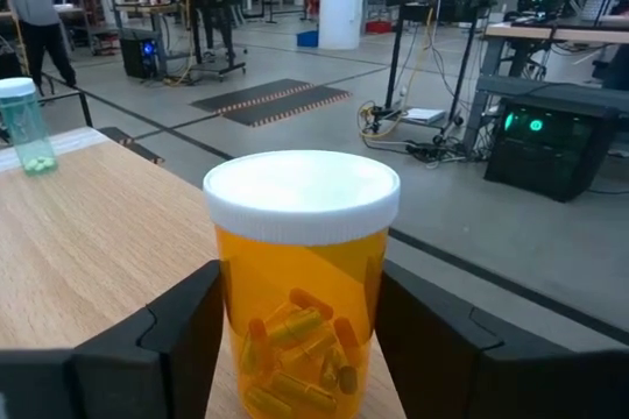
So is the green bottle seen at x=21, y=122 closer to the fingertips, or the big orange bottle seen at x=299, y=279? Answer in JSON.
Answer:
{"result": "big orange bottle"}
